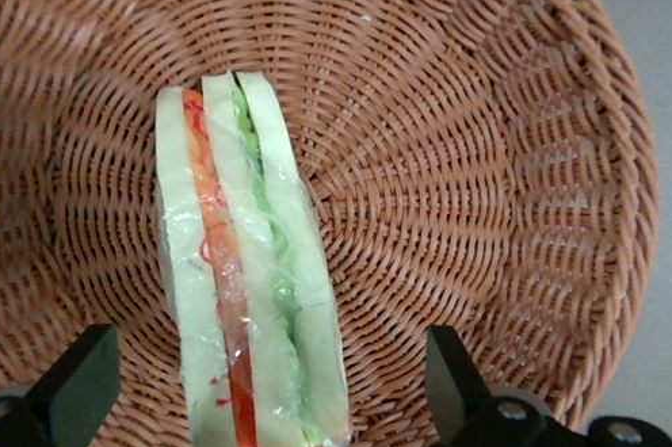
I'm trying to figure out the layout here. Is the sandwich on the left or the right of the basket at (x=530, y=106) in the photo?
left
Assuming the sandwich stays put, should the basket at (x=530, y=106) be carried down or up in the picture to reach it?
down
